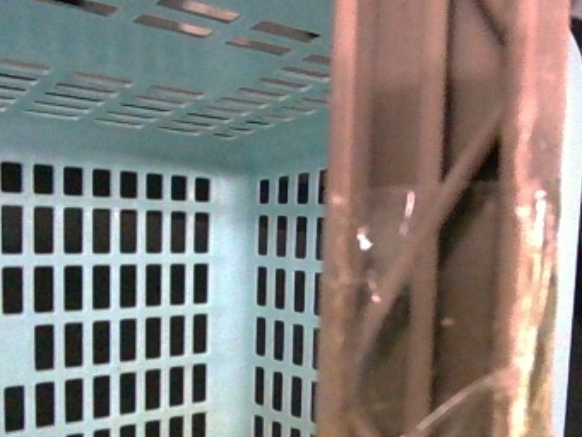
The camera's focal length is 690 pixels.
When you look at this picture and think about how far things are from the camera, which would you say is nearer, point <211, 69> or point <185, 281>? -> point <211, 69>
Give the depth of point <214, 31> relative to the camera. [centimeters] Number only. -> 19.4
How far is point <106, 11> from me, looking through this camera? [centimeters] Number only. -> 18.4
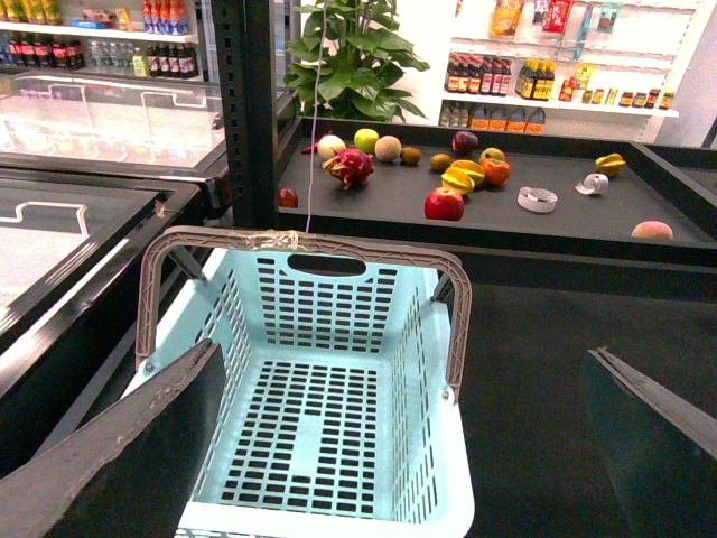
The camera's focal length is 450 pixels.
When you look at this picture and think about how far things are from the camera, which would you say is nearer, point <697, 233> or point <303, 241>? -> point <303, 241>
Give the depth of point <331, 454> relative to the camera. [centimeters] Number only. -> 55.9
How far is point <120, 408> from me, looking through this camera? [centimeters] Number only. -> 7.4
